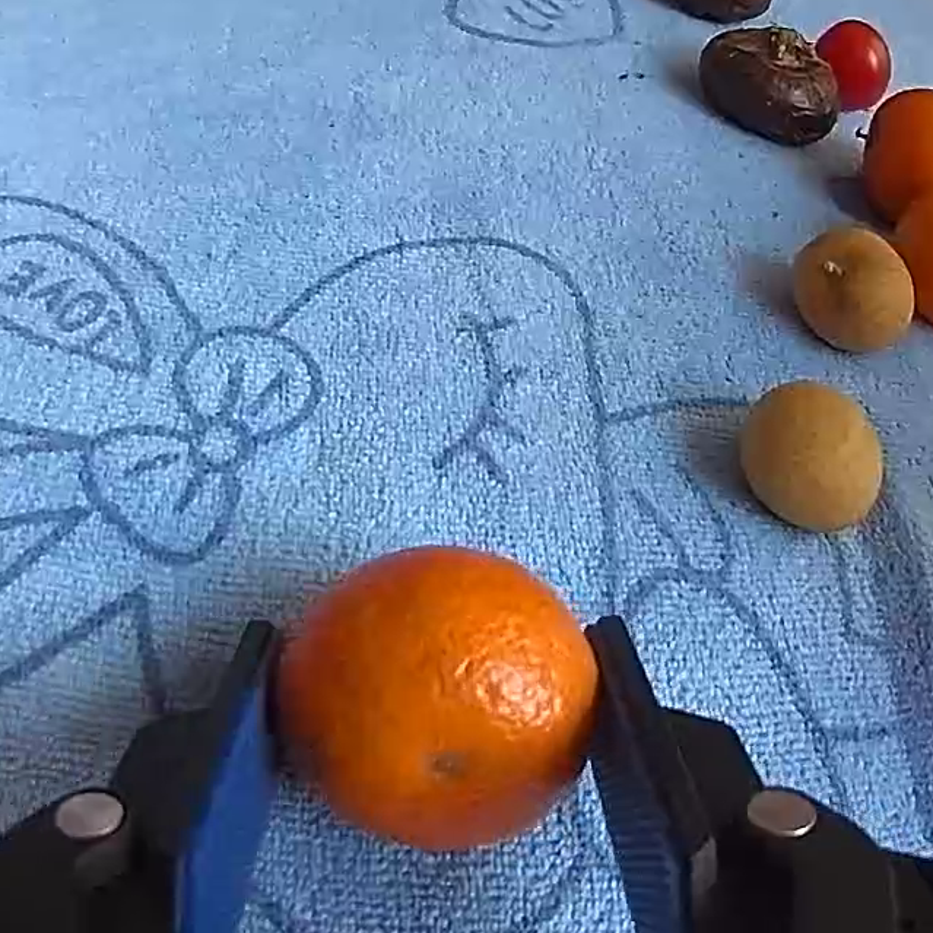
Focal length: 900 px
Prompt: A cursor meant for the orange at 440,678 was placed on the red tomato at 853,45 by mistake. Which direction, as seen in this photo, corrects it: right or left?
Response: Left.

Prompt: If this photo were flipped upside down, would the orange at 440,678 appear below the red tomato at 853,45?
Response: No.

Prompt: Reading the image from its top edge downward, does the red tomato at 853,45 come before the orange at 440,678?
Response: Yes.

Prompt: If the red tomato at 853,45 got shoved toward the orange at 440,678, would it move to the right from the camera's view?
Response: No.

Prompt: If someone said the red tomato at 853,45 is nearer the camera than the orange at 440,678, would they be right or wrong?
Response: Wrong.

